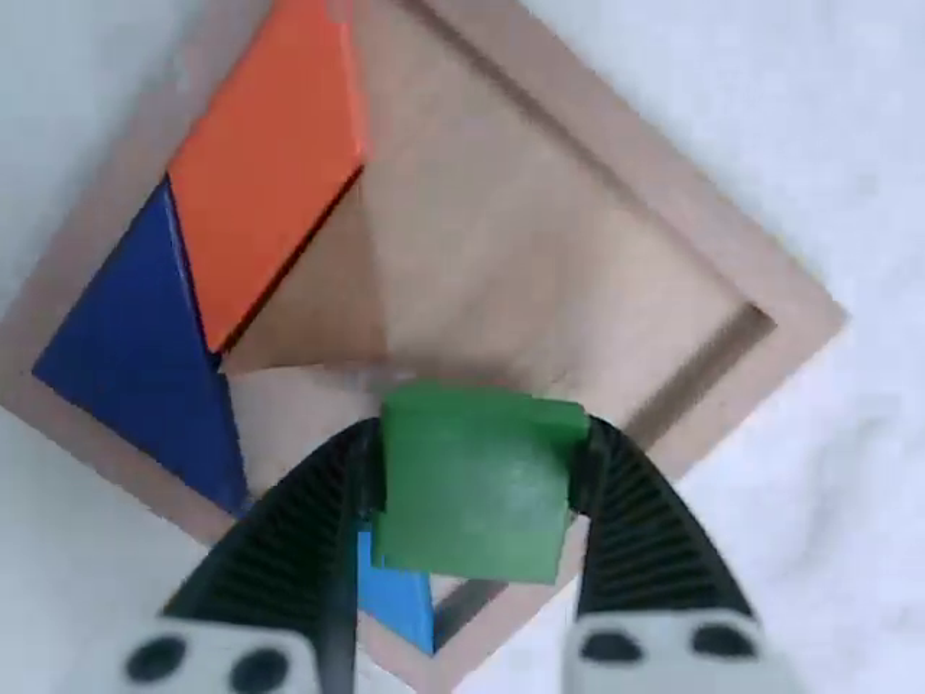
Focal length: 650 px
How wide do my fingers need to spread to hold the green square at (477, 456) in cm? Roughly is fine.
3

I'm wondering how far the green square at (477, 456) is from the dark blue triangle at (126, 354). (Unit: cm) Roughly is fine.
7

